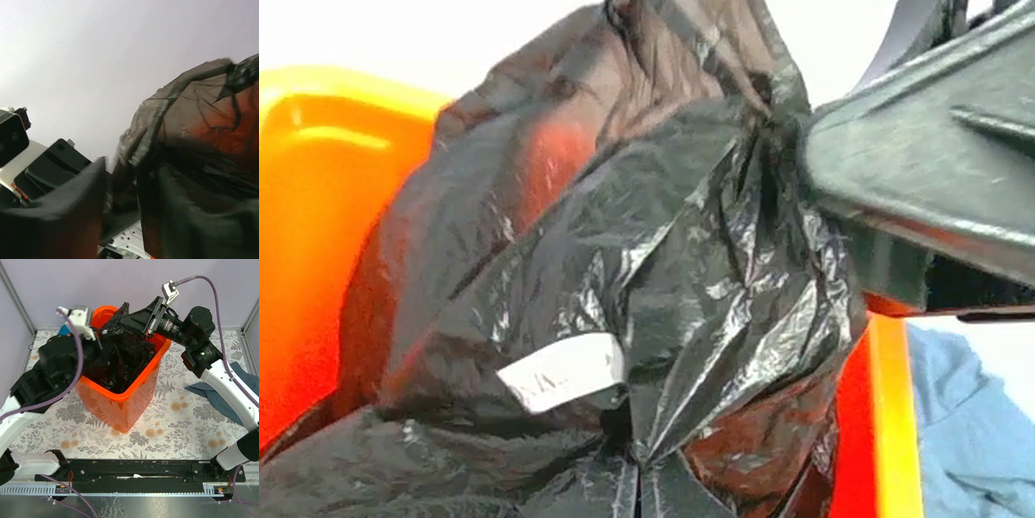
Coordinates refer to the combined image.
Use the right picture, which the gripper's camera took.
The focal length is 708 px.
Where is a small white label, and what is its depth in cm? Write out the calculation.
Position in the image: (560, 375)
Endpoints: (510, 391), (623, 350)
Size in pixels = √((623 - 510)² + (391 - 350)²) = 120 px
Physical size ≈ 2.2 cm
Distance from the camera = focal length × physical size / size in pixels = 708 × 2.2 / 120 = 13.0 cm
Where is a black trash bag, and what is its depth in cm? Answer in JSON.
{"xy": [645, 252], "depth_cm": 12.5}
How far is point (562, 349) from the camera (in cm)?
12.5
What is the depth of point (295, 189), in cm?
31.1
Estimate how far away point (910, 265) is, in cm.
18.8
